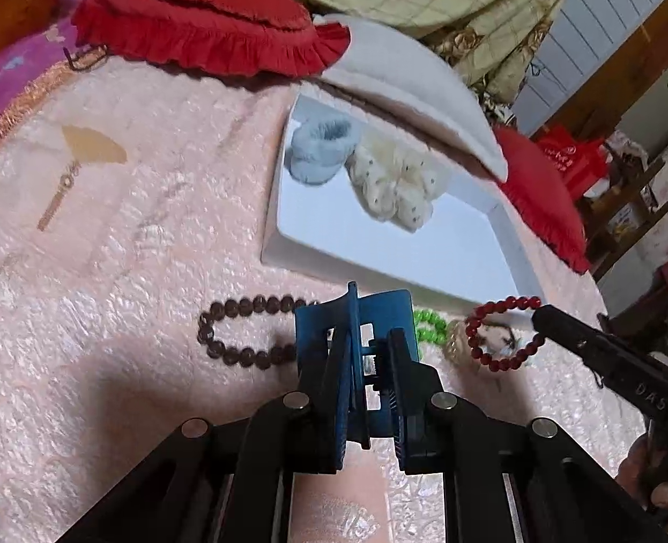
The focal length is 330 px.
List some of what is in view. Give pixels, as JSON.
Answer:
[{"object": "red bead bracelet", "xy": [505, 338]}]

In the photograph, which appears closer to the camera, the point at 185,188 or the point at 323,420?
the point at 323,420

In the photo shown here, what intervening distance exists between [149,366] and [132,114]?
214mm

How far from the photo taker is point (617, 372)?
0.111m

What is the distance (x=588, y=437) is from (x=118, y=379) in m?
0.491

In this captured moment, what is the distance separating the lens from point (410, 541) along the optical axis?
0.148 meters

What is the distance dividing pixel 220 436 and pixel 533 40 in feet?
4.176

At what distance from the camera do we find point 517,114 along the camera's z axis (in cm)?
116.3

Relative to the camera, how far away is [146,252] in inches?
6.94

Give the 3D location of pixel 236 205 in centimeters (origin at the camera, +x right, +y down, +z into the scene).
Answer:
(-7.2, -4.7, 23.1)

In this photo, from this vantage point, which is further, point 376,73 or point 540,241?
point 540,241

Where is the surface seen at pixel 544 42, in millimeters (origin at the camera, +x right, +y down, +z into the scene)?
(819, -918, 878)

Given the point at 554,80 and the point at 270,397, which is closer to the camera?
the point at 270,397

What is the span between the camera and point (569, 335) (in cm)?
15.7

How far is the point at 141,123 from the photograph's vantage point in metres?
0.224

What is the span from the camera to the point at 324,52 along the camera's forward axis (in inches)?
14.99

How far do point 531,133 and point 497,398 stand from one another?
4.754 ft

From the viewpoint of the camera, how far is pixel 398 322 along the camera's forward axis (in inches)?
5.07
